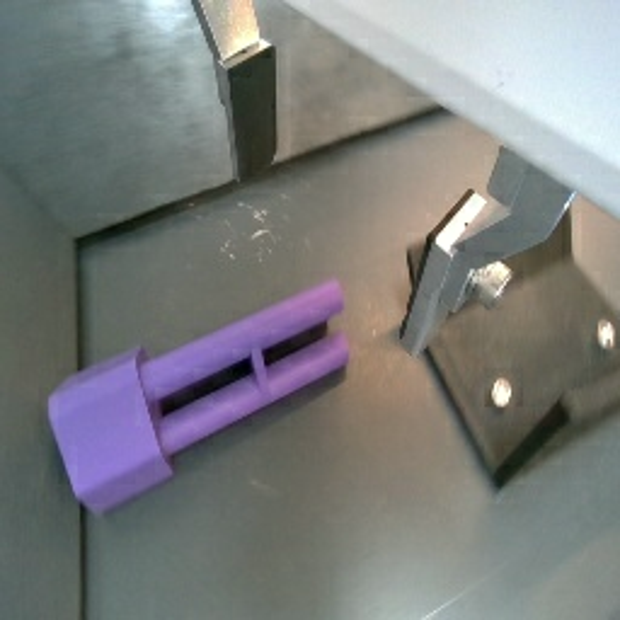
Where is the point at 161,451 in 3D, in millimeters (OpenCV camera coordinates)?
(-71, 52, 189)

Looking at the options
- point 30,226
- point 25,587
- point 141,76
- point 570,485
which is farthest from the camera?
point 141,76

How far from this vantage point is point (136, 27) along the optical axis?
271 mm

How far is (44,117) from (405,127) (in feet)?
0.926

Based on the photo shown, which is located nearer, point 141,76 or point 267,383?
point 267,383

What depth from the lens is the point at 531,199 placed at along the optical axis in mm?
92

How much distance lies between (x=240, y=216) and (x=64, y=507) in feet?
0.595

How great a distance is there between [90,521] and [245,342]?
10.9cm

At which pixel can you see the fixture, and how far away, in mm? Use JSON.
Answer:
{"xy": [526, 366], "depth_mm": 221}

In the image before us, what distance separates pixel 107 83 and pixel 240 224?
12.0 centimetres

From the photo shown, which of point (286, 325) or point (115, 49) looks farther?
point (115, 49)

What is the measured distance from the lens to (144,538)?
19.4cm

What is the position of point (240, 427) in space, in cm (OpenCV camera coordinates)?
(-3.6, 5.0, 21.9)

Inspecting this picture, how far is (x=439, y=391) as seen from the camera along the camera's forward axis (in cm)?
22.4

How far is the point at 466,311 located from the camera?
240mm

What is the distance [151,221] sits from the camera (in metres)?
0.295

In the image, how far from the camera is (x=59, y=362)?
22.4 cm

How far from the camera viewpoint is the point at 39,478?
18.7 cm
